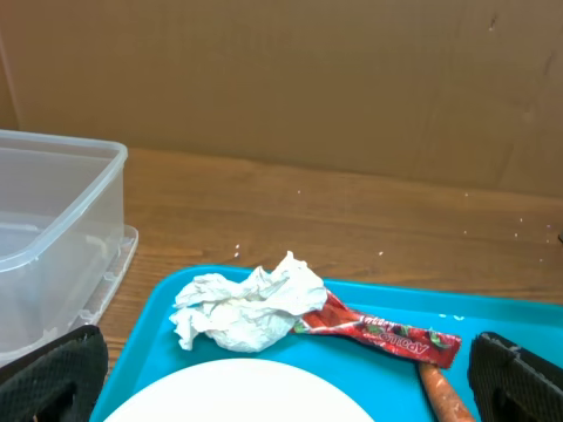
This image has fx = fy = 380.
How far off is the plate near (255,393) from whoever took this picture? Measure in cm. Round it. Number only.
25
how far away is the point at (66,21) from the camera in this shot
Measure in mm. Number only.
535
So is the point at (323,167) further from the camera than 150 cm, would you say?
No.
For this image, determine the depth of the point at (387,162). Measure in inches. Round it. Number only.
24
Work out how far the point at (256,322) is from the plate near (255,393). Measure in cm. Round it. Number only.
5
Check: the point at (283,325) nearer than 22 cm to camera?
No.
